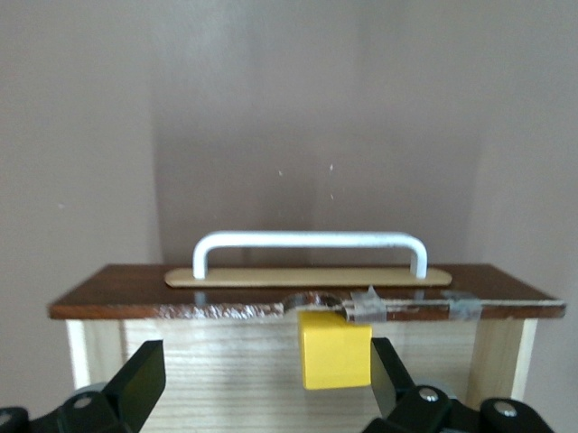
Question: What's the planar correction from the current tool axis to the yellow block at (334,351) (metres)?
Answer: Go 0.041 metres right and 0.041 metres down.

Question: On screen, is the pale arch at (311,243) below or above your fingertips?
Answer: The pale arch at (311,243) appears above the fingertips in the picture.

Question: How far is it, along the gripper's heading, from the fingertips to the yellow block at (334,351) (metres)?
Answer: 0.071 metres or so.

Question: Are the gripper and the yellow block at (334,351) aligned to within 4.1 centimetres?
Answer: nope

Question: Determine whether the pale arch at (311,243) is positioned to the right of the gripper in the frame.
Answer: yep

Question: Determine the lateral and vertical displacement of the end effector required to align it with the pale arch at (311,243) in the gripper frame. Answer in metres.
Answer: Move 0.025 metres right and 0.033 metres up.

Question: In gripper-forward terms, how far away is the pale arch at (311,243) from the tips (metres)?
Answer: The pale arch at (311,243) is 0.083 metres ahead.

